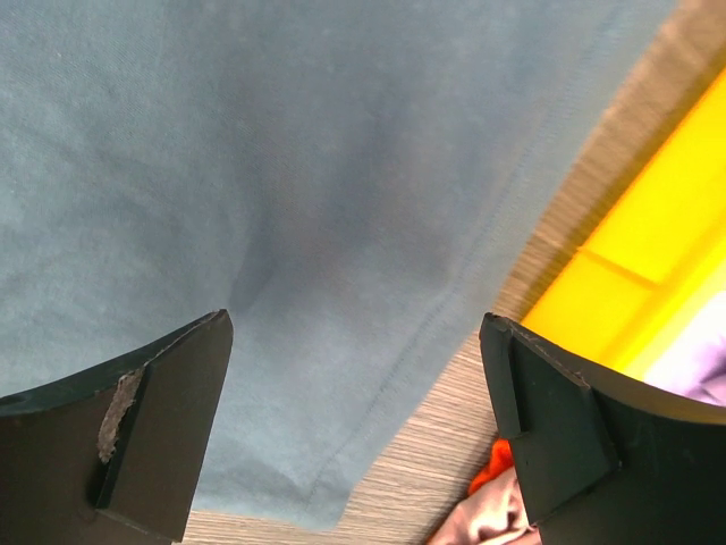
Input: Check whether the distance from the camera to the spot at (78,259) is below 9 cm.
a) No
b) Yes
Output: a
